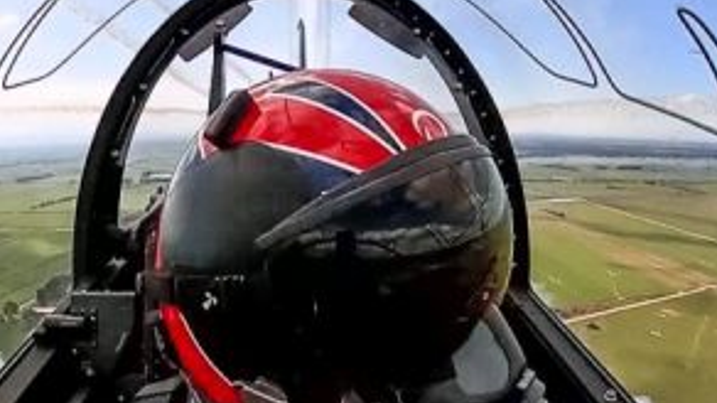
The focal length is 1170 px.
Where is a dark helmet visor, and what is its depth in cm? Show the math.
Pixel: (391, 264)
Opposite edges: (281, 379), (499, 173)
Size in pixels = sqrt((499 - 281)^2 + (379 - 173)^2) = 300 px
Real size ≈ 21.1 cm
Depth = focal length * real size / size in pixels = 1170 * 21.1 / 300 = 82.3 cm
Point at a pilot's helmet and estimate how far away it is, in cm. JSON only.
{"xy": [337, 271], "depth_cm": 80.1}
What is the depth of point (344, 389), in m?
0.843
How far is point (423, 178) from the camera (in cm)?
83.5
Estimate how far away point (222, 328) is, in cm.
83.4
